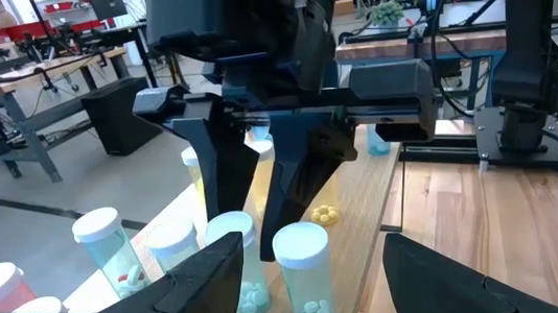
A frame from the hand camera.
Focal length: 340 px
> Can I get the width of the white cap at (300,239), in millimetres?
around 25 millimetres
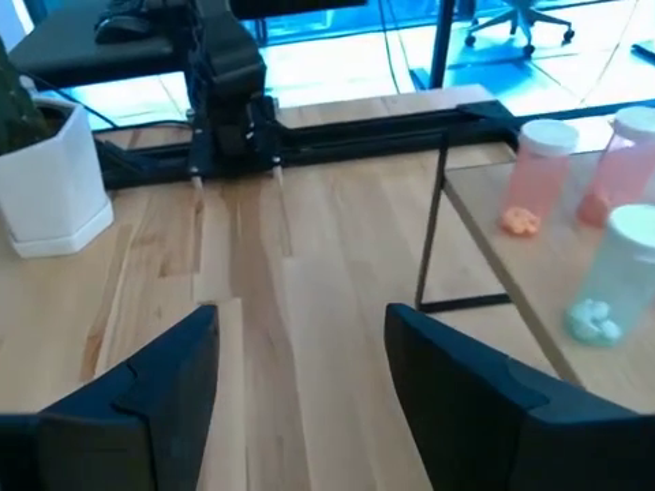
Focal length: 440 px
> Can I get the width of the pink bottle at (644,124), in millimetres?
around 28 millimetres
